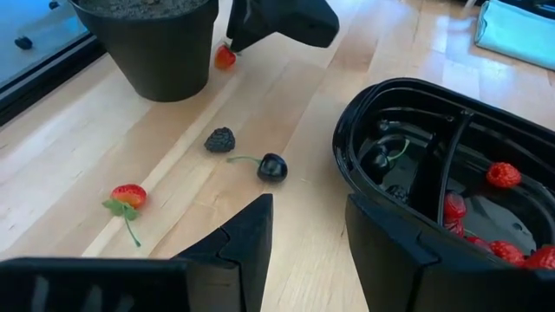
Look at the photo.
Query: Does the tupperware at (x=373, y=130) lie left or right of the jaws?
(a) right
(b) left
Result: (a)
Query: how far do I still have to push forward to be even with the tupperware at (x=373, y=130)
(a) 77.3 centimeters
(b) 17.5 centimeters
(c) 47.2 centimeters
(d) 28.8 centimeters
Result: (b)
